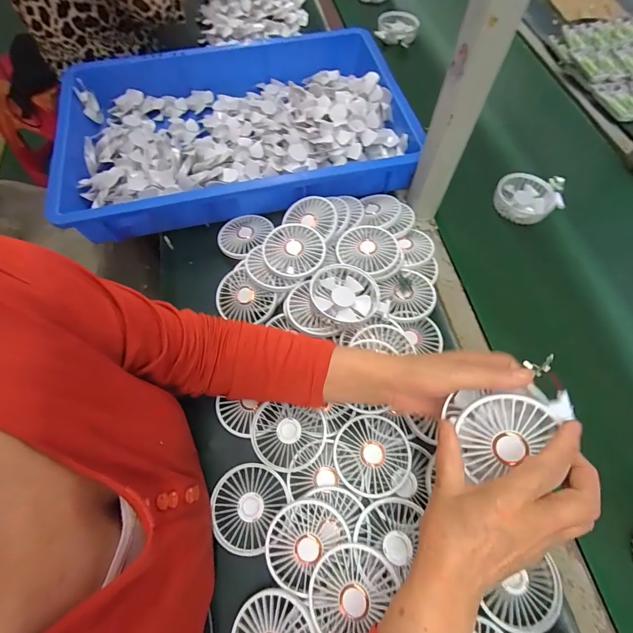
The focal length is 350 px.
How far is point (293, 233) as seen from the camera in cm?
51.3

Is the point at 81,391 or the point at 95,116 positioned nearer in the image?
the point at 81,391

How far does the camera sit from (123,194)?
1.785ft

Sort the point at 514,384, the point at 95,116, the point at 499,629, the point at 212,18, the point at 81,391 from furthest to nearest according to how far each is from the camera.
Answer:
the point at 212,18 → the point at 95,116 → the point at 499,629 → the point at 514,384 → the point at 81,391

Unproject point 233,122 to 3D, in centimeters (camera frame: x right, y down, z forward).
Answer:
(-15.6, -36.7, 65.5)

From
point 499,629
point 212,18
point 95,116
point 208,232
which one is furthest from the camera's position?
point 212,18

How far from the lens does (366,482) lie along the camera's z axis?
1.295 feet

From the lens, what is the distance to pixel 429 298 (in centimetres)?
48.1

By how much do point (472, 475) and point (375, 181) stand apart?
43.9 cm

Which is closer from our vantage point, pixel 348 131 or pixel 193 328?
pixel 193 328

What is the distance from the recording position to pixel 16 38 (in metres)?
1.016

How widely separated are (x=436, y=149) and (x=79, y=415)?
495 mm

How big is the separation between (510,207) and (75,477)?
66.4 cm

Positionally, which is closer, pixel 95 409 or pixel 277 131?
pixel 95 409

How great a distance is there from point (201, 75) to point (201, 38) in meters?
0.180

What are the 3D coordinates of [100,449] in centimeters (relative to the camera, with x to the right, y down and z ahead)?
(-14.4, 8.8, 23.1)

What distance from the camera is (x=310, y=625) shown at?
12.74 inches

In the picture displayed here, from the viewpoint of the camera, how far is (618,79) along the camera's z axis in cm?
72.0

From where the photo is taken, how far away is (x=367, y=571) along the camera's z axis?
0.342 m

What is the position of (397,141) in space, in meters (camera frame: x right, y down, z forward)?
(0.136, -0.294, 0.583)

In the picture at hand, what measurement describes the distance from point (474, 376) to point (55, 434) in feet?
1.017

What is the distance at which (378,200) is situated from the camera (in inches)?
22.38

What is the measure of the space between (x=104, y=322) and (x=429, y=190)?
0.470 m
